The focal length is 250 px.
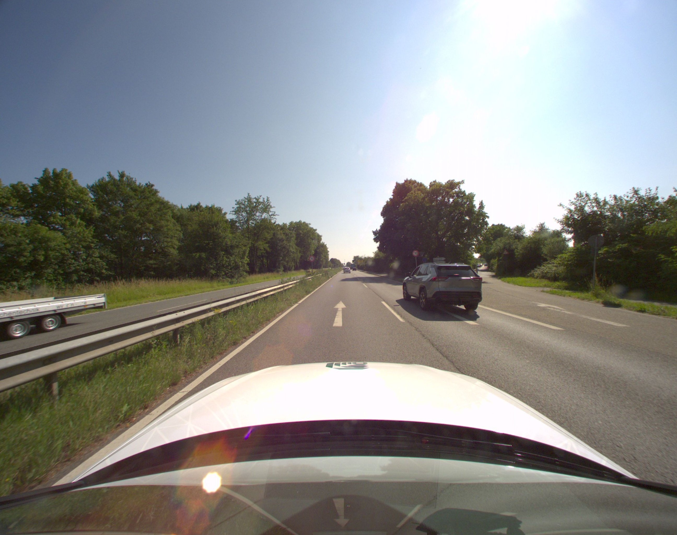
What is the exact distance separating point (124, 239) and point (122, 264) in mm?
2863

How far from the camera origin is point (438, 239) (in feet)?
112

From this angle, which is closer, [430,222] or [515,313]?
[515,313]

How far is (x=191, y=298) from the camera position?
16939 millimetres

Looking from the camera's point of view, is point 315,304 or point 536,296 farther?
point 536,296

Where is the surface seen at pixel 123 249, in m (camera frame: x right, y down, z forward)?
(-24.40, -1.83, 28.14)

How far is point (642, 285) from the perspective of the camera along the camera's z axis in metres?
13.9

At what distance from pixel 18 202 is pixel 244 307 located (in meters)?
28.3

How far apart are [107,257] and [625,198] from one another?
42.1 metres

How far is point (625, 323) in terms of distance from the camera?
22.5ft

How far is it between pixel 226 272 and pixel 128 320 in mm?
22384

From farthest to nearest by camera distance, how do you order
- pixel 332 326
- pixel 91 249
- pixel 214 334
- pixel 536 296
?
pixel 91 249 > pixel 536 296 > pixel 332 326 > pixel 214 334

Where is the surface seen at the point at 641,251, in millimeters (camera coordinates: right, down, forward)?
(16268, -800, 13820)

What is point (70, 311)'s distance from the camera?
26.8 ft

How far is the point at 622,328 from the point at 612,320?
1255 millimetres

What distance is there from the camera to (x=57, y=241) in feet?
68.1

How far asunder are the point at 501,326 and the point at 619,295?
1302 cm

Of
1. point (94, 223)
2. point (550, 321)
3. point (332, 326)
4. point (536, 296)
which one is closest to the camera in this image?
point (332, 326)

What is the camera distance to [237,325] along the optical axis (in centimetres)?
583

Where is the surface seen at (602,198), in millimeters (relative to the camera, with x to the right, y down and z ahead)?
(18062, -4641, 17677)

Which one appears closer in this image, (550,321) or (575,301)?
(550,321)

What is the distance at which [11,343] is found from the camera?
671cm

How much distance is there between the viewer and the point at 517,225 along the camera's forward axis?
147 feet
